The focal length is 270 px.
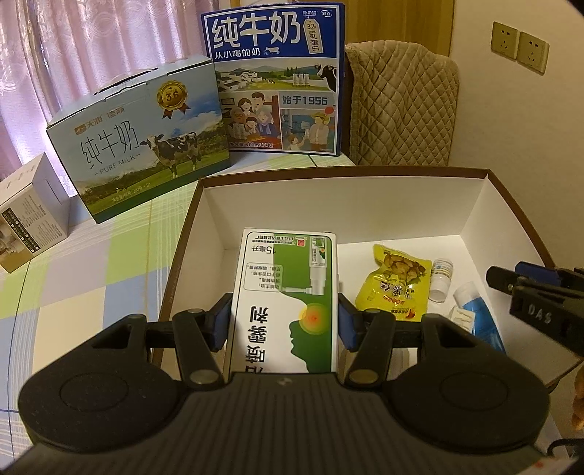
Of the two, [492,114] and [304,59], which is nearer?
[304,59]

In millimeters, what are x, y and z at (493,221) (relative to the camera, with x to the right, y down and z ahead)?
(255, -13, 261)

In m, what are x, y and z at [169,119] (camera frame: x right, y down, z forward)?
(-0.177, -0.172, 0.366)

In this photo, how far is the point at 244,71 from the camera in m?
0.395

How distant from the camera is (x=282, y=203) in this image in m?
0.296

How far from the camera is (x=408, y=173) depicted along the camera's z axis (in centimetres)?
26.8

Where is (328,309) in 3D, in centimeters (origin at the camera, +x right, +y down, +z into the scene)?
(2.2, 3.9, 13.2)

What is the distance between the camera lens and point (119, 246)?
1.212ft

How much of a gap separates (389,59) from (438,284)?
1.656 feet

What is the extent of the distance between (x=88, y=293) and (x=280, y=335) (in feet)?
1.112

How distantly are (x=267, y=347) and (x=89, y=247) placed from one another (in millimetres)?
403

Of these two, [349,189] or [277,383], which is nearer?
[277,383]

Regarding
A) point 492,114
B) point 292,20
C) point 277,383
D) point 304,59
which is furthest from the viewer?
point 492,114

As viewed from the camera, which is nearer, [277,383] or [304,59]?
[277,383]

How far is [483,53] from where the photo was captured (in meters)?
0.462

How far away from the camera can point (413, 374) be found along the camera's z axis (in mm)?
56

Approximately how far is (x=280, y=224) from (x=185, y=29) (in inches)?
45.51

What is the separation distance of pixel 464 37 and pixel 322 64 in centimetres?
54.3

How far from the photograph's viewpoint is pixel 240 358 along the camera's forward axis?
119 mm

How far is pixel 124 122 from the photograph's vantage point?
32.9cm

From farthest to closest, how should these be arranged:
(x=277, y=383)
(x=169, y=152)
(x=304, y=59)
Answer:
(x=169, y=152) > (x=304, y=59) > (x=277, y=383)

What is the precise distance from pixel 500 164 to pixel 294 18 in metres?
0.655

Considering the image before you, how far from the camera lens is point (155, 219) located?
403 mm
